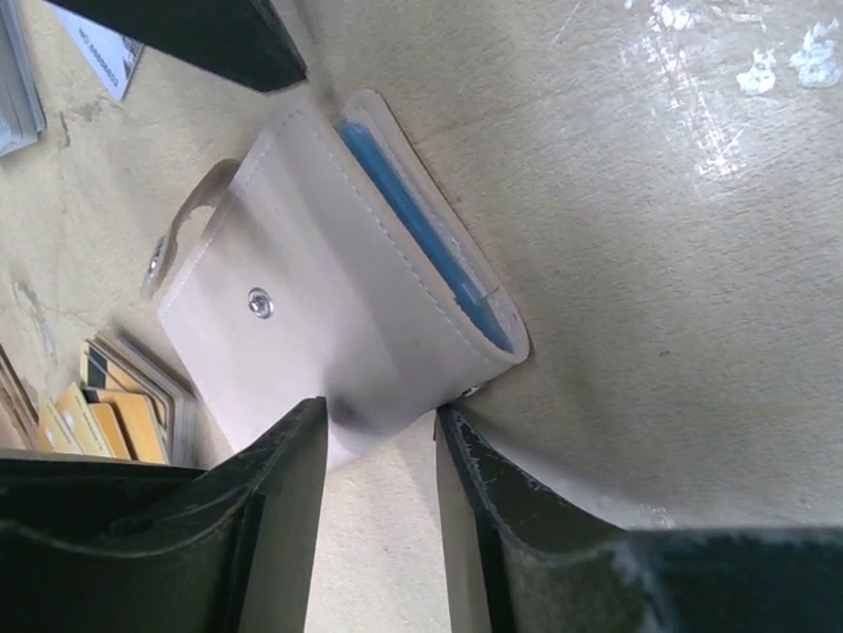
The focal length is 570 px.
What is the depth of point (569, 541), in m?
0.07
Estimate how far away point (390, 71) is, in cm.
13.3
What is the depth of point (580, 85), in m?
0.11
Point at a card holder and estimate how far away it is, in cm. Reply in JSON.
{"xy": [336, 300], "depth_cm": 13.6}
